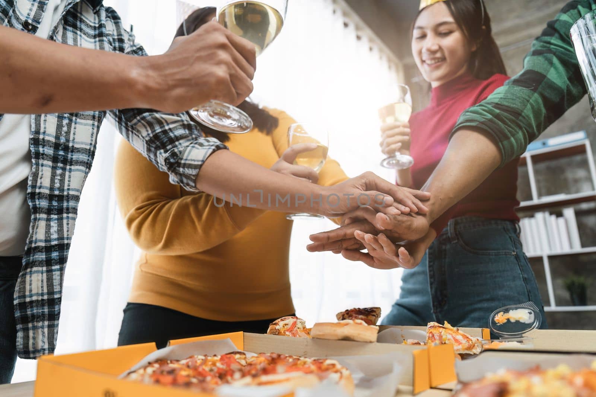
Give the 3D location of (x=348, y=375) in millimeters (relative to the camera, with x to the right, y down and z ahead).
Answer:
(47, 165, 342)

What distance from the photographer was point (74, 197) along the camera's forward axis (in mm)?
688

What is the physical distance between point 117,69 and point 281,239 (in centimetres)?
66

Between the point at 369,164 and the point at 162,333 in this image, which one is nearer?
the point at 162,333

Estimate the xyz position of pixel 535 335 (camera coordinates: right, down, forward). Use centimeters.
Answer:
(35, 20, 54)

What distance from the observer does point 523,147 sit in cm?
102

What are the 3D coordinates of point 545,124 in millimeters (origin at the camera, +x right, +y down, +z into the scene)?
(710, -214, 1054)

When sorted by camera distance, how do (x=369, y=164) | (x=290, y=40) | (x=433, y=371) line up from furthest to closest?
(x=290, y=40)
(x=369, y=164)
(x=433, y=371)

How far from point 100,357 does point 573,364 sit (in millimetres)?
450

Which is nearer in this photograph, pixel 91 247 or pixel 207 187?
pixel 207 187

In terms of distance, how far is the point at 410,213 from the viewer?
84 centimetres

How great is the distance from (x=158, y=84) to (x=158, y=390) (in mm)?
322

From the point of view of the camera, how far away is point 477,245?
1006mm

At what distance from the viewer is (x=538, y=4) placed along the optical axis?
1340 mm

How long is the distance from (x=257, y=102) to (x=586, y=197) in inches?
71.6

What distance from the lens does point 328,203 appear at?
79cm

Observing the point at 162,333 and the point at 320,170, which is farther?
the point at 320,170

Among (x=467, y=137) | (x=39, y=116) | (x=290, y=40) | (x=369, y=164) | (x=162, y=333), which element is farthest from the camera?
(x=290, y=40)

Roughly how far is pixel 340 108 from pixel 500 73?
0.69 m

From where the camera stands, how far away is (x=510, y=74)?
3.60 feet

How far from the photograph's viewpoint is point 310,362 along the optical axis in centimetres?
38

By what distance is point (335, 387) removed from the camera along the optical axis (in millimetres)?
242

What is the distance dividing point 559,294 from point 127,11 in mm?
2318
